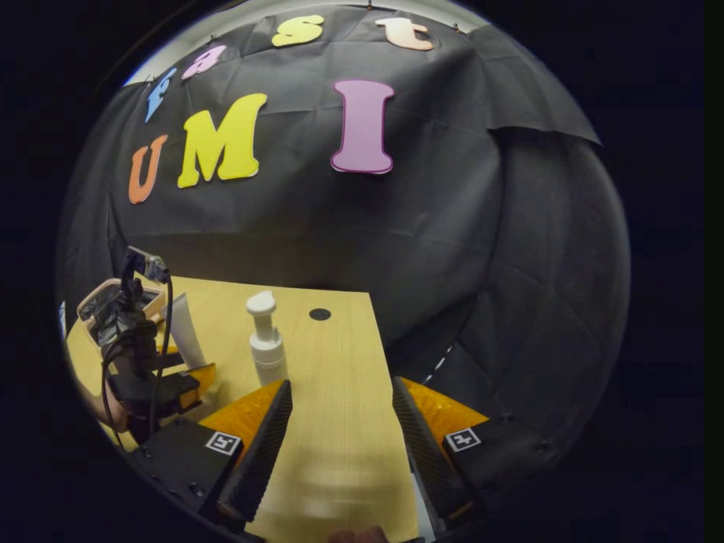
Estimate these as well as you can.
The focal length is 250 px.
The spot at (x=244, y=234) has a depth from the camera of 27.5 in.
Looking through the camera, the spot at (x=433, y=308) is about 32.8 in away.
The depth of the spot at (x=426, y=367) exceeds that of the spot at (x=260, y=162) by 13.0 in.
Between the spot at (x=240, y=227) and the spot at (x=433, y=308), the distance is 27.7 in.
